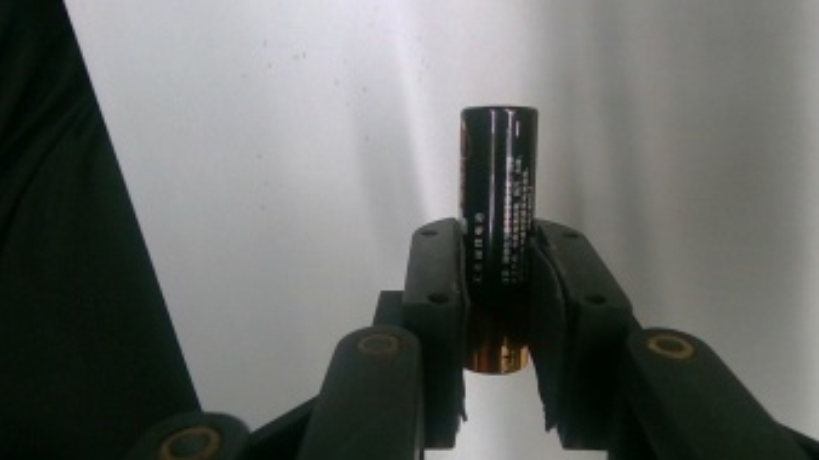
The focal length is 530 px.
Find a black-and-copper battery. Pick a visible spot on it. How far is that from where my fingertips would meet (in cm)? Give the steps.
Where the fingertips would meet: at (493, 282), depth ≈ 11.2 cm
Black-and-copper battery: at (497, 127), depth ≈ 9.7 cm
Ahead = object depth - fingertip depth = 9.7 - 11.2 = -1.5 cm
Right of the fingertips ≈ 0.0 cm
Down from the fingertips ≈ -3.0 cm
Straight-line distance = sqrt(ahead^2 + right^2 + down^2) = sqrt((-1.5)^2 + 0.0^2 + (-3.0)^2) = 3.4 cm
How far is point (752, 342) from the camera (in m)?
0.166
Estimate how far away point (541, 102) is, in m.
0.151
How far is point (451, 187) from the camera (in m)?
0.156
